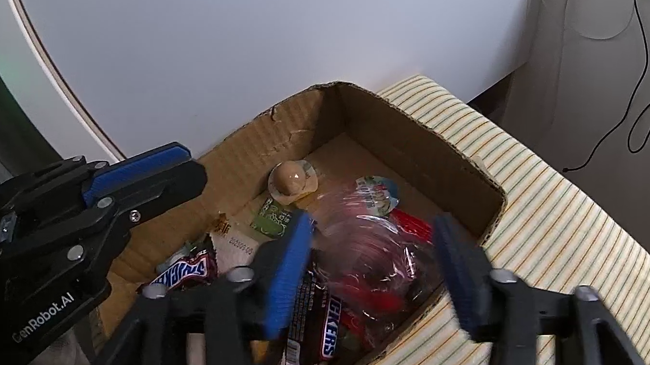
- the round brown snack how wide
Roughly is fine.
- 43 millimeters
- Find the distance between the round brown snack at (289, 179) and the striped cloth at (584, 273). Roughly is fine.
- 238 millimeters
